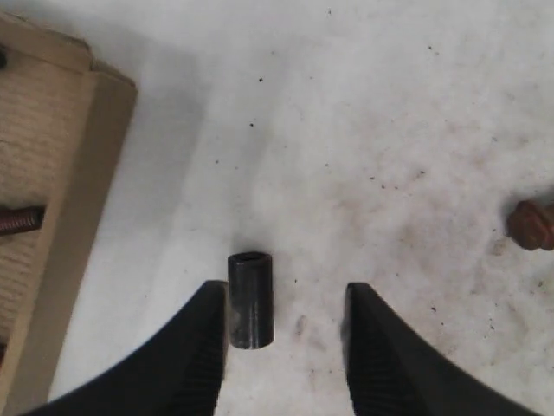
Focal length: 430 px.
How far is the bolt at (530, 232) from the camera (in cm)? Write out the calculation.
Real size ≈ 1.8 cm
Edge pixels: (530, 201), (530, 250)
Size in the image = 250 − 201 = 49 px
Distance from the camera = focal length × real size / size in the image = 430 × 1.8 / 49 = 15.8 cm
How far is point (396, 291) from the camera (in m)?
0.18
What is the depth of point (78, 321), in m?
0.18
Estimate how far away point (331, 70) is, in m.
0.17
